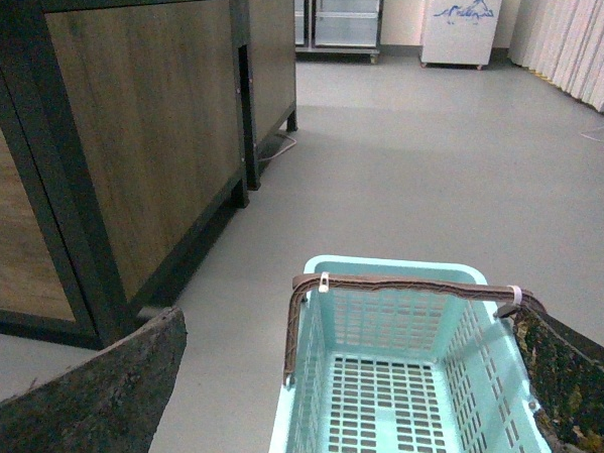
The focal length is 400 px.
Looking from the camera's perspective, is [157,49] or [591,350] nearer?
[591,350]

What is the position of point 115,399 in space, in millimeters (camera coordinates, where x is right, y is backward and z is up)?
(-33, -69, -30)

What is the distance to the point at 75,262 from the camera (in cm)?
61.3

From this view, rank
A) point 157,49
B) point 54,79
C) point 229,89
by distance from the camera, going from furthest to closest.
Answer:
point 229,89, point 157,49, point 54,79

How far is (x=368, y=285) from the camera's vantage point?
45.4cm

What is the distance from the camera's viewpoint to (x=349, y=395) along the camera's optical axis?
0.656 m

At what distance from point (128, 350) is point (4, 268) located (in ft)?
2.436

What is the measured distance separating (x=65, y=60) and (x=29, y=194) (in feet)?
0.636

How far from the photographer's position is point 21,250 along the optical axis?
631 millimetres

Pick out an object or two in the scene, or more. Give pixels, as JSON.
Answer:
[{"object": "basket", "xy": [406, 264]}]

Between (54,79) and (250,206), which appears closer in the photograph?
(54,79)

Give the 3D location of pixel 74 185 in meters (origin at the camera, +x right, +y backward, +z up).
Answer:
(-0.311, -0.549, 0.056)

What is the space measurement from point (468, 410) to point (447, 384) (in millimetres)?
91

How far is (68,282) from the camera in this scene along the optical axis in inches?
25.05

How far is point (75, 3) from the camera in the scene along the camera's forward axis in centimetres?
52.7

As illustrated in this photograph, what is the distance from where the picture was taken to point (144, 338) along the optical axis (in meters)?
0.083

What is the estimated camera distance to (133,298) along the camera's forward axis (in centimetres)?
70.1

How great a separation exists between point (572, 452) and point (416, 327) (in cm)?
61.7
